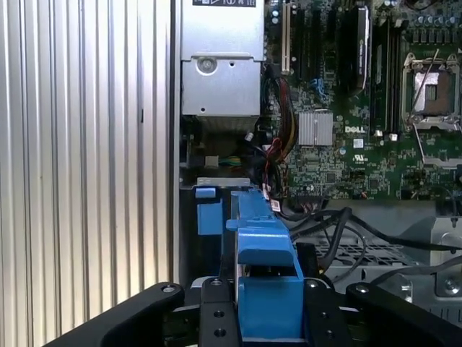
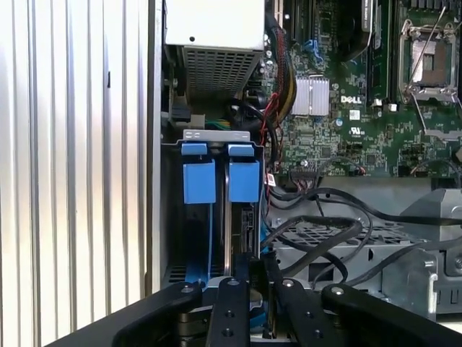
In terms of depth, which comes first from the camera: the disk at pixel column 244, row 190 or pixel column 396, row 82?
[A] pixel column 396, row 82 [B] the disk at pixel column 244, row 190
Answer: B
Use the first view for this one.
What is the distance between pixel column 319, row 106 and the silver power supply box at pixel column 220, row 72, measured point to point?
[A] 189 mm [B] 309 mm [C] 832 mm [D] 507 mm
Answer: A
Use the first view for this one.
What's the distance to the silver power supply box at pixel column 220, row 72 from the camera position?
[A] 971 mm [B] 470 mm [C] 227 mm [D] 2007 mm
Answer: C
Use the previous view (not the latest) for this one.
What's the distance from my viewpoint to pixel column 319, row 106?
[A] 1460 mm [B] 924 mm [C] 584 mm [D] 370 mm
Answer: D
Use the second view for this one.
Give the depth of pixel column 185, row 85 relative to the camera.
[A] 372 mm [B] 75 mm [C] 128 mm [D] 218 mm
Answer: D
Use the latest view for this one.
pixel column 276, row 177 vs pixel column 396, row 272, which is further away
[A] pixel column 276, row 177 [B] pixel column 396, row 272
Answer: A
